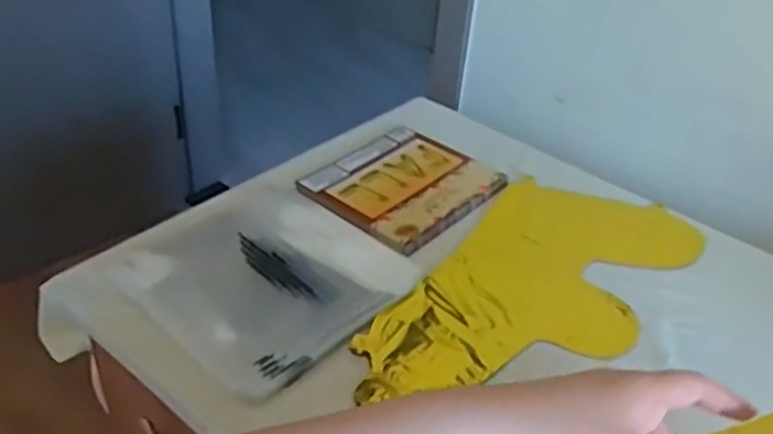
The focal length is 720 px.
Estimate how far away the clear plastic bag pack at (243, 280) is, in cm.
67.9
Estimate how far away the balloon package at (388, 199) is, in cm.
82.8
